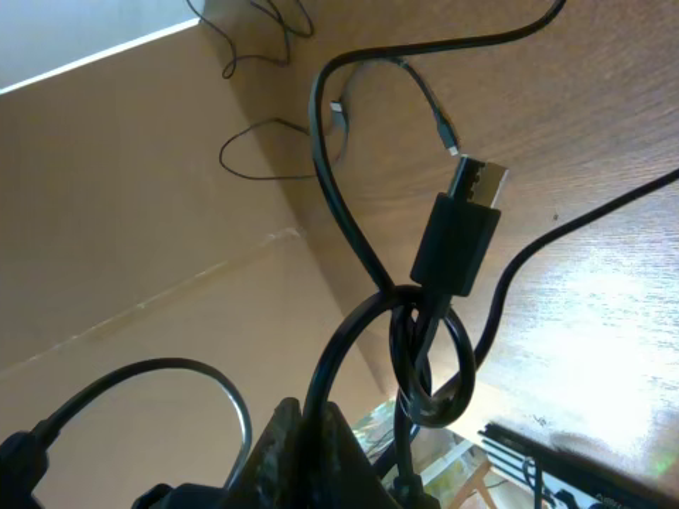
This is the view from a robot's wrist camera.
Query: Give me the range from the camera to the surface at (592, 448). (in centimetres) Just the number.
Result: 46.2
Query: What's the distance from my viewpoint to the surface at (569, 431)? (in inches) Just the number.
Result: 18.9
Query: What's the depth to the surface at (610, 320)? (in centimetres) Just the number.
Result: 36.7
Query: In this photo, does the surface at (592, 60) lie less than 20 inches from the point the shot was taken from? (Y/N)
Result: Y.
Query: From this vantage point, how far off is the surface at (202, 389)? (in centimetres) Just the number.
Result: 82.7
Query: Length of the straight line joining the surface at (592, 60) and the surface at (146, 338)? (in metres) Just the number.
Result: 0.753
